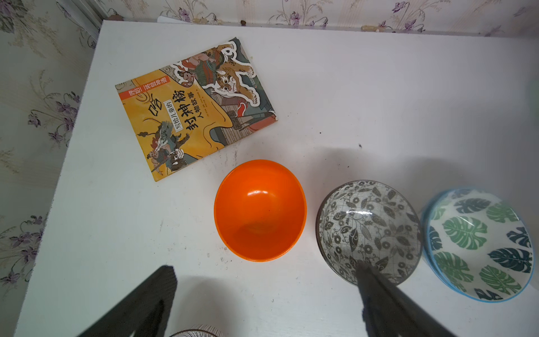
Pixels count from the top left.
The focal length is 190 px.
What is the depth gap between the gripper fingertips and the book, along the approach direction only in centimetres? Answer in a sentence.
Projected onto the approach axis, the distance from the fingertips to the book comes to 28.0cm.
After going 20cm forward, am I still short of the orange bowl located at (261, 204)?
no
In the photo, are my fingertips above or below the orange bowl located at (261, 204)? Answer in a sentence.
The fingertips appear below the orange bowl located at (261, 204) in the photo.
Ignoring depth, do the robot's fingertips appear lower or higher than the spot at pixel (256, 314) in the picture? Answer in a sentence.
In the picture, the robot's fingertips appear higher than the spot at pixel (256, 314).
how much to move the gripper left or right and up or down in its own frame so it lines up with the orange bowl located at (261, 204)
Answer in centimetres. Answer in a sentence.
To line the gripper up with the orange bowl located at (261, 204) in its own frame, it should move 0.7cm to the left and 8.5cm down.
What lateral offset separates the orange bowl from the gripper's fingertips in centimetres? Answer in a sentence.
Measured sideways from the fingers, the position of the orange bowl is 0.7cm to the left.
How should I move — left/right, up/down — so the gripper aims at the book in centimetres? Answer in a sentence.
The lateral and vertical move bringing the gripper in line with the book is 12.4cm to the left and 2.6cm up.
